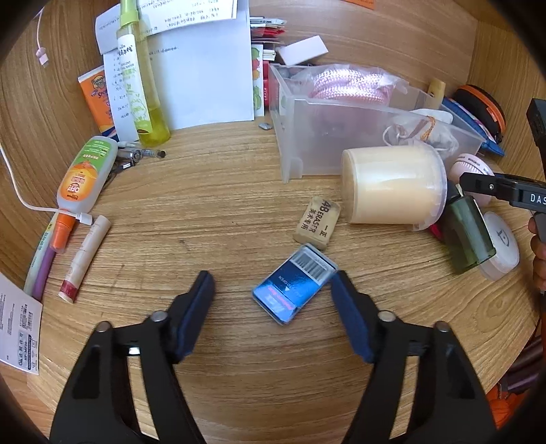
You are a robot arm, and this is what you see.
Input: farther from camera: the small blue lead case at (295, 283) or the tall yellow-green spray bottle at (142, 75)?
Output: The tall yellow-green spray bottle
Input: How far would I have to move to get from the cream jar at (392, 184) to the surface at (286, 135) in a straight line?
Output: Roughly 8.3 centimeters
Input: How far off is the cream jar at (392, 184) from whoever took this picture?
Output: Roughly 11.2 centimeters
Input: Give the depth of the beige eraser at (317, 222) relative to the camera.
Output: Roughly 14.1 centimeters
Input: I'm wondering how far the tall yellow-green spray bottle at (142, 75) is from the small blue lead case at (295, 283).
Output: Roughly 26.4 centimeters
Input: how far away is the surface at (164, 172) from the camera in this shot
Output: Roughly 19.5 centimeters
